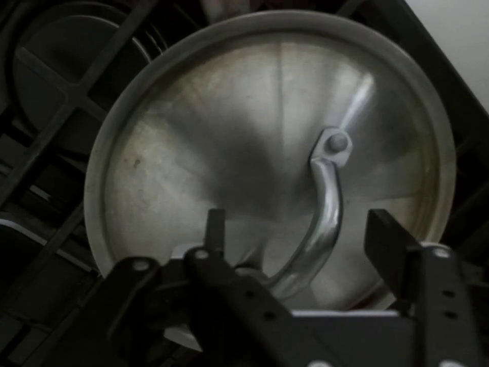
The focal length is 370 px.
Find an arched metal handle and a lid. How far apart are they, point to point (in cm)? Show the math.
Arched metal handle: pixel (333, 204), depth ≈ 16.5 cm
Lid: pixel (257, 167), depth ≈ 18.4 cm
Offset in the image plane ≈ 3.6 cm
Depth offset = 18.4 - 16.5 = 1.9 cm
Straight-line distance = sqrt(offset in the image plane^2 + depth offset^2) = sqrt(3.6^2 + 1.9^2) = 4.1 cm
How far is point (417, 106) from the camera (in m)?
0.189
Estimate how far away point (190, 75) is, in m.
0.176
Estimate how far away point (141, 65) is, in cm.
28.6
